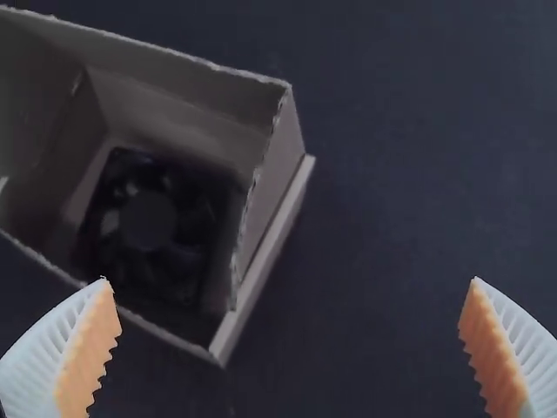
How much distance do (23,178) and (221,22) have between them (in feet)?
0.838

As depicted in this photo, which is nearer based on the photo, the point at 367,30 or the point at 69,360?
the point at 69,360

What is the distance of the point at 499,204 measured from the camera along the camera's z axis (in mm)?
386

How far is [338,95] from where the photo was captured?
0.411m

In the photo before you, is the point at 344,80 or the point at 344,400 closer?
the point at 344,400

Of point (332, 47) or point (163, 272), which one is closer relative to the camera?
point (163, 272)

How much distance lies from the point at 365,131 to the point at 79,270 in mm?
257

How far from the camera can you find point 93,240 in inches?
12.57

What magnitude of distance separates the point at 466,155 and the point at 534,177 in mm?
80

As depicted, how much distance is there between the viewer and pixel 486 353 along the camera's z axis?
10.7cm

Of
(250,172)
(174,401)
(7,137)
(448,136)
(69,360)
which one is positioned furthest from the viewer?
(448,136)

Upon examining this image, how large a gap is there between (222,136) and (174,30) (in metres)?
0.176

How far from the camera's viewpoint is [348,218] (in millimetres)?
367

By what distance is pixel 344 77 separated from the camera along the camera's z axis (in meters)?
0.420

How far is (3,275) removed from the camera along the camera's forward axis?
321 millimetres

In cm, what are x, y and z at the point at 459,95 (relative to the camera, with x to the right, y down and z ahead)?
(17.1, -12.1, 42.8)

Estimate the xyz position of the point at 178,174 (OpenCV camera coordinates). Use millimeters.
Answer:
(-79, -33, 349)

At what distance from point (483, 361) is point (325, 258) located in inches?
9.70

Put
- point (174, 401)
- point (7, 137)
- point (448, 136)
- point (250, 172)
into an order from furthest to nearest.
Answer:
point (448, 136)
point (250, 172)
point (174, 401)
point (7, 137)

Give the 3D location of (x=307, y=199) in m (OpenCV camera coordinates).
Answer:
(0.017, -0.015, 0.370)

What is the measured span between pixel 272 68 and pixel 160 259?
0.670 feet

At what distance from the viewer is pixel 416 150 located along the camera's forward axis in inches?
15.63

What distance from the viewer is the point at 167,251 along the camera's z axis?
320mm
